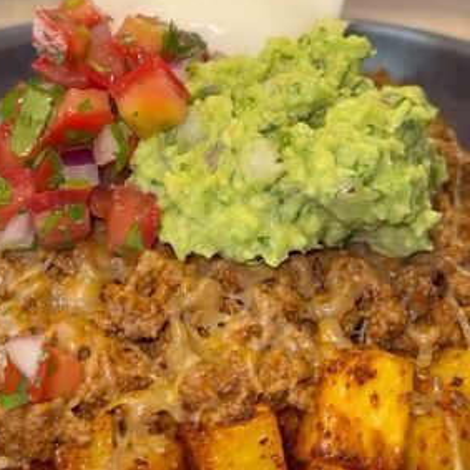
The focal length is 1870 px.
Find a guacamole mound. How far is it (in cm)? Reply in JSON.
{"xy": [296, 156], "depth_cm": 38.1}
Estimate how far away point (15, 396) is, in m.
0.377
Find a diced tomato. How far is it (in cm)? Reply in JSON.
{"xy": [150, 98], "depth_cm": 40.3}
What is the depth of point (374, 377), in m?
0.366
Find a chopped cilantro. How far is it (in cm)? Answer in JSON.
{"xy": [30, 120], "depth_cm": 41.1}
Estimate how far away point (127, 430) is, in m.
0.369
